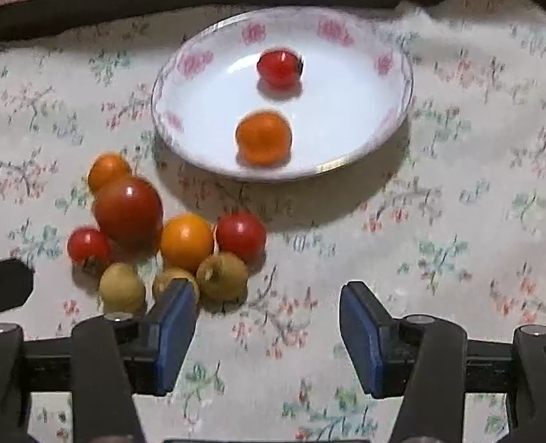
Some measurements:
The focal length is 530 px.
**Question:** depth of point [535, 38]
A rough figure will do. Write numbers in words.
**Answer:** sixteen inches

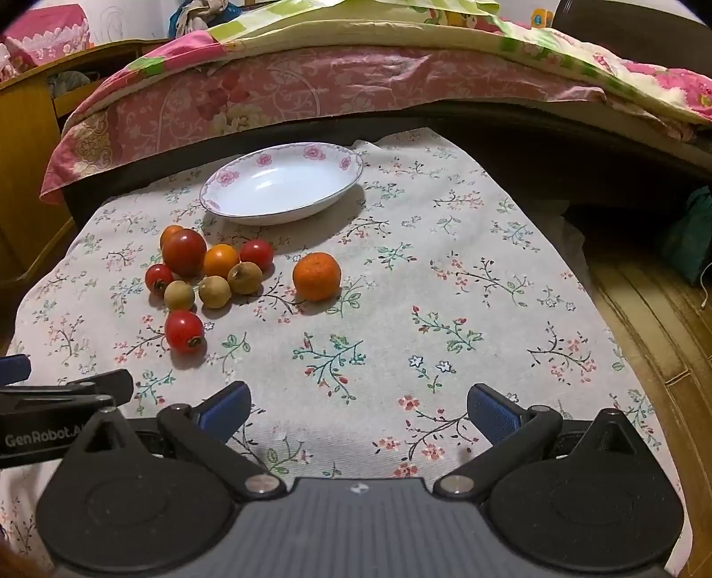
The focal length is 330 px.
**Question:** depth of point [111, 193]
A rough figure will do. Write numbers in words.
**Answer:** seventeen inches

